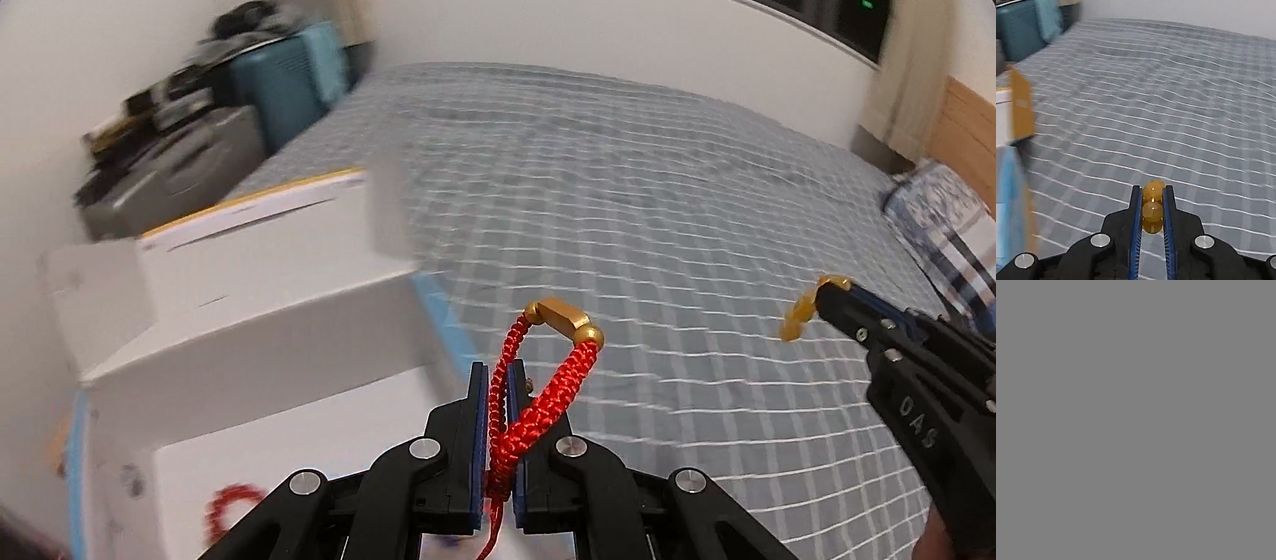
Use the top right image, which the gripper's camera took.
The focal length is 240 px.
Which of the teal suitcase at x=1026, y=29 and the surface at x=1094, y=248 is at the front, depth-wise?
surface at x=1094, y=248

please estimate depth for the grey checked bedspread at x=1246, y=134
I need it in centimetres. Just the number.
53.6

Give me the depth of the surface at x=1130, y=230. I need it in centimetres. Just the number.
8.4

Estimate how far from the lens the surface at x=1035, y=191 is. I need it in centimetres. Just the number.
39.9

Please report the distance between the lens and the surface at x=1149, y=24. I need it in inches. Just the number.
41.3

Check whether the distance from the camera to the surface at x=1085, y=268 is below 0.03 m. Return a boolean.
false

